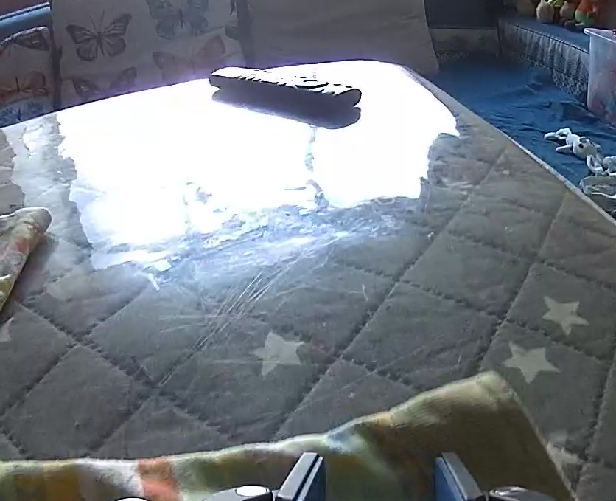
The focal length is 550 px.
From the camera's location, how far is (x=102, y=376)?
8.29 inches

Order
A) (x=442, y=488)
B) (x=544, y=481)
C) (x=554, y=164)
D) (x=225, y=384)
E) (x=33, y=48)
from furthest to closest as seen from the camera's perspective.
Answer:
(x=33, y=48) → (x=554, y=164) → (x=225, y=384) → (x=544, y=481) → (x=442, y=488)

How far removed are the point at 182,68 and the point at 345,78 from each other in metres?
1.237

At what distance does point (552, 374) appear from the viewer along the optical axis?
19.6 cm

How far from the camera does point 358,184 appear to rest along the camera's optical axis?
0.339m

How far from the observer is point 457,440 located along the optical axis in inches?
5.62

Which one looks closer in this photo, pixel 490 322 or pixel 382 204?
pixel 490 322

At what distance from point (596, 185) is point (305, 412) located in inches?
39.39

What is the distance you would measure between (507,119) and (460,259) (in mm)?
1192

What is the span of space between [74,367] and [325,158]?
0.738ft

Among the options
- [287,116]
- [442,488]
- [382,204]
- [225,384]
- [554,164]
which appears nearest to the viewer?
[442,488]

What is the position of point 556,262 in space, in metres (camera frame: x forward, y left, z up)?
(0.260, -0.127, -0.003)

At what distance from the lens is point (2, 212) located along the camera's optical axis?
355 mm

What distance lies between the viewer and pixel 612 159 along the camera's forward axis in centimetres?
107.6

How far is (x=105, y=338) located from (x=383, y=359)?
12.3 cm

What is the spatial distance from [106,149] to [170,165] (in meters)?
0.084

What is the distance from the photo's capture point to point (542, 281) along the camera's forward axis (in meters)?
0.248

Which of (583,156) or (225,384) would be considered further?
(583,156)

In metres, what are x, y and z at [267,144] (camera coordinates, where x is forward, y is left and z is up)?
(0.402, 0.031, 0.079)

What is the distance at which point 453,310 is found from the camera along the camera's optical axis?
0.761ft

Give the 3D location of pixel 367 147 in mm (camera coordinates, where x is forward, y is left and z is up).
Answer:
(391, -41, 75)

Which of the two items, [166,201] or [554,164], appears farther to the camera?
[554,164]

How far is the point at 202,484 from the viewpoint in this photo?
0.137 meters
